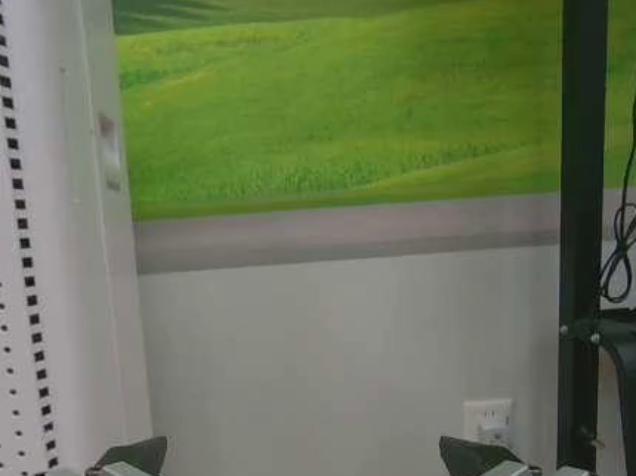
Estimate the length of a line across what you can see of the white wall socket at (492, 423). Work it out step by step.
True size ~ 7.9 cm
Edge pixels: (463, 423), (511, 423)
Apparent size = 511 - 463 = 48 px
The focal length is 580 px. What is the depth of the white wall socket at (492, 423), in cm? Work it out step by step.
Depth = focal length * true size / apparent size = 580 * 7.9 / 48 = 95.5 cm
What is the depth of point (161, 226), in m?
0.94
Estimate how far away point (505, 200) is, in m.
0.95
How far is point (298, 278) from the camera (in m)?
0.96
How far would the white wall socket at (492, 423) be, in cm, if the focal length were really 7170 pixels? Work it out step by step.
Depth = focal length * true size / apparent size = 7170 * 7.9 / 48 = 1180.1 cm
